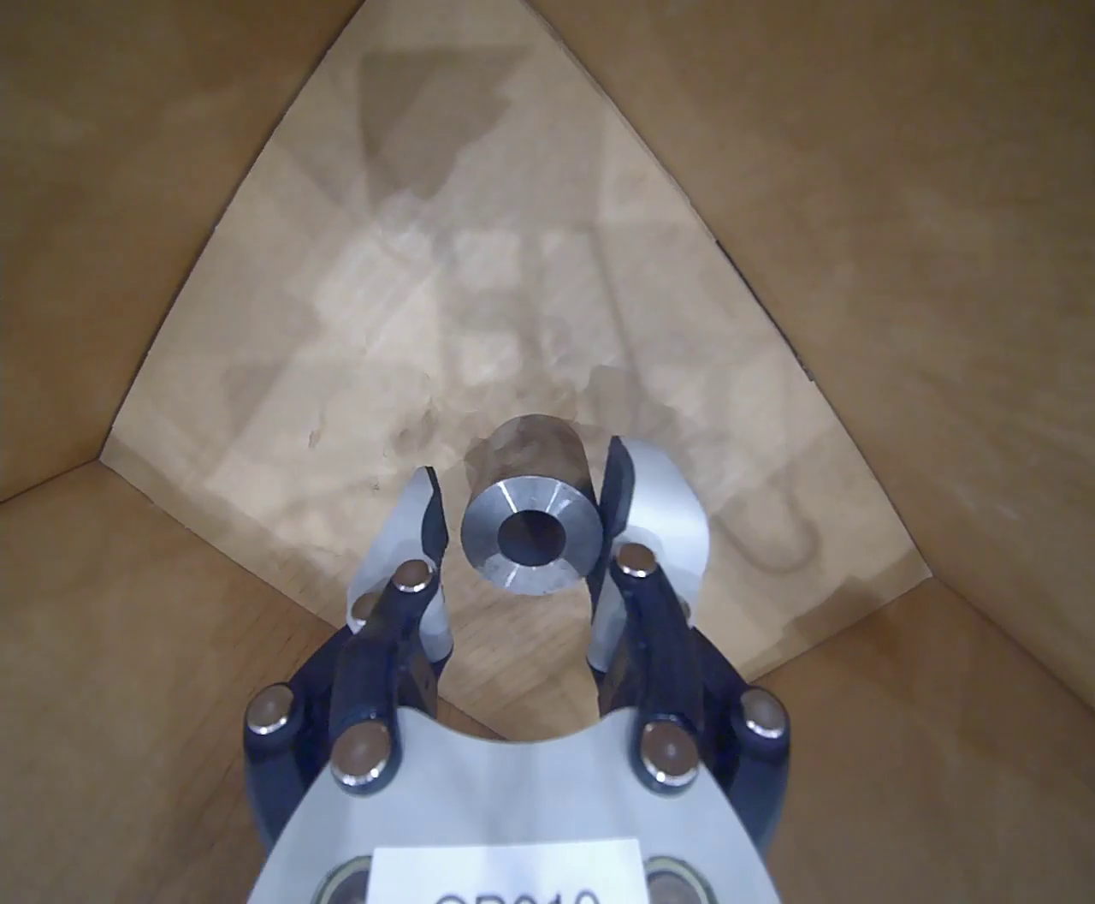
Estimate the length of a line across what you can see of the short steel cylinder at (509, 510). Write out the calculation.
Real size ≈ 3.3 cm
Endpoints: (463, 520), (593, 492)
Apparent size = √((593 - 463)² + (520 - 492)²) = 133 px
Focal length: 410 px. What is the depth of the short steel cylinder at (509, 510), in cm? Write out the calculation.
Distance from the camera = focal length · real size / apparent size = 410 · 3.3 / 133 = 10.2 cm
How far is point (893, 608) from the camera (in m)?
0.17
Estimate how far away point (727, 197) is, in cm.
10.1
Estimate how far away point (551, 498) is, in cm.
10.0
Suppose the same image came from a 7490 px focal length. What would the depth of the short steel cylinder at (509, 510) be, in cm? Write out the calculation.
Distance from the camera = focal length · real size / apparent size = 7490 · 3.3 / 133 = 185.8 cm
